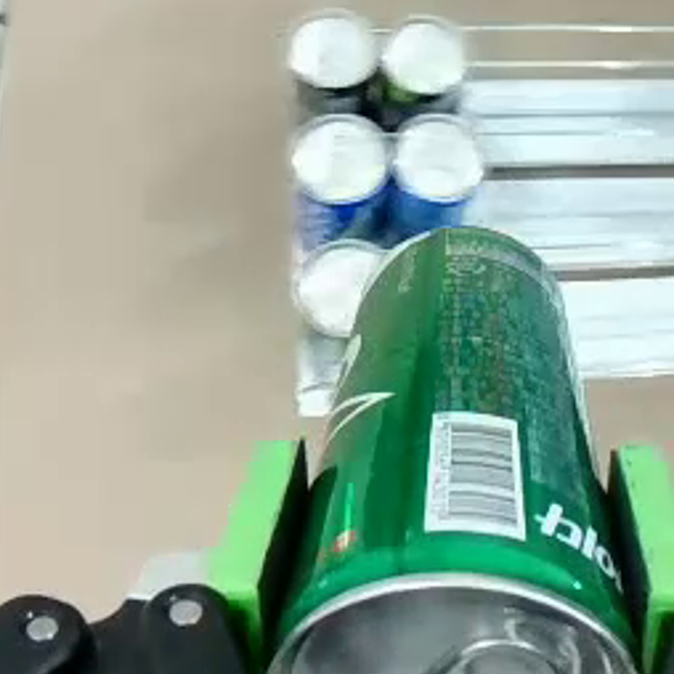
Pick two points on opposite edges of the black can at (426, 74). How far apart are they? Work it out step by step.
Actual span ~ 5.0 cm
Edges: (380, 74), (465, 74)
Apparent span = 465 - 380 = 85 px
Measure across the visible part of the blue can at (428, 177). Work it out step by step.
Actual span ~ 4.8 cm
Edges: (394, 177), (481, 177)
Apparent span = 481 - 394 = 87 px
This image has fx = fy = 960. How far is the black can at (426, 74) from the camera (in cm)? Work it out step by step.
Depth = focal length * actual span / apparent span = 960 * 5.0 / 85 = 56.5 cm
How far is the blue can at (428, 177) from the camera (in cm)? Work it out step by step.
Depth = focal length * actual span / apparent span = 960 * 4.8 / 87 = 53.0 cm
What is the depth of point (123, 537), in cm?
57.4
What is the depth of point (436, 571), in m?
0.107
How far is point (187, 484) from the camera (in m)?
0.589
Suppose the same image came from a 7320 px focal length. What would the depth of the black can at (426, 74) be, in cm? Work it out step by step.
Depth = focal length * actual span / apparent span = 7320 * 5.0 / 85 = 430.6 cm
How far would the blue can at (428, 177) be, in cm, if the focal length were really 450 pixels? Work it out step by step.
Depth = focal length * actual span / apparent span = 450 * 4.8 / 87 = 24.8 cm
